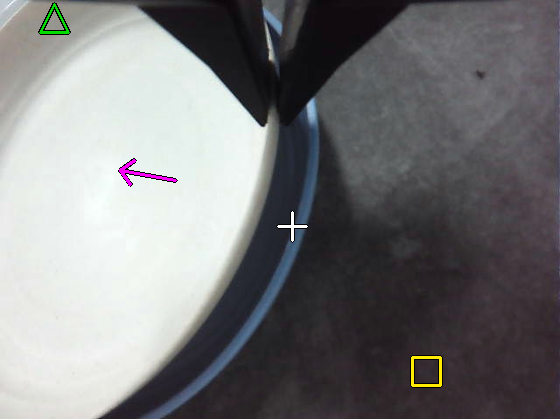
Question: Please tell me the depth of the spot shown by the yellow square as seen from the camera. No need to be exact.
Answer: 124 mm

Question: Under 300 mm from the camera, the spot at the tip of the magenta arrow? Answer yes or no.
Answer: yes

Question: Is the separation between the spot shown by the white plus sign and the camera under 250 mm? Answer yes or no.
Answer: yes

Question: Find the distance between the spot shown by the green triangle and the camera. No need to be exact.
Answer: 199 mm

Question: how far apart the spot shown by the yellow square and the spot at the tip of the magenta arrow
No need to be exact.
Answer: 124 mm

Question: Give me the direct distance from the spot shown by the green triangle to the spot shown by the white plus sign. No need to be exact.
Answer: 167 mm

